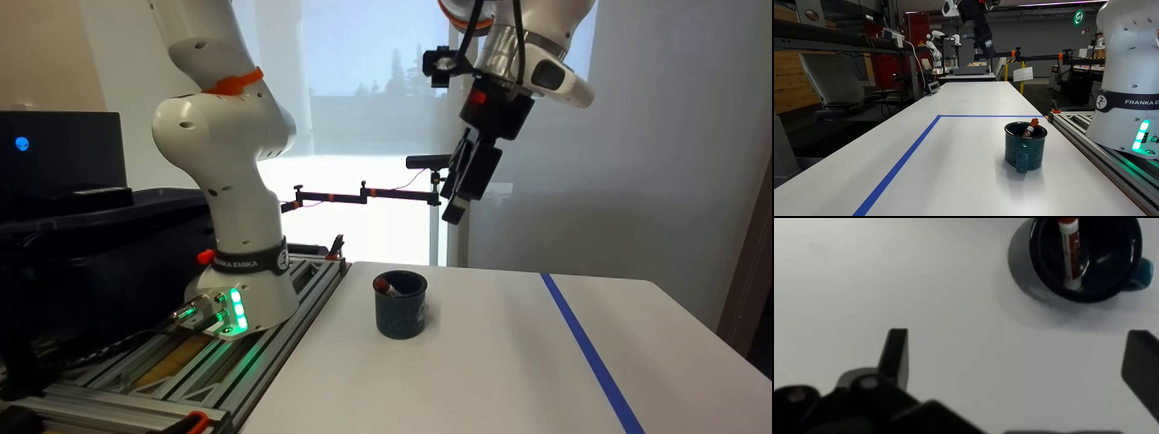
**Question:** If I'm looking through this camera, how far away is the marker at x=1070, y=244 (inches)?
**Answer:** 14.6in

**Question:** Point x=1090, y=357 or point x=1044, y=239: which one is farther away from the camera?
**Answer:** point x=1090, y=357

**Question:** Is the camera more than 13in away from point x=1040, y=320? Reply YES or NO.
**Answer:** YES

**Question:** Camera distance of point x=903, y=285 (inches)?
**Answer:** 16.6in

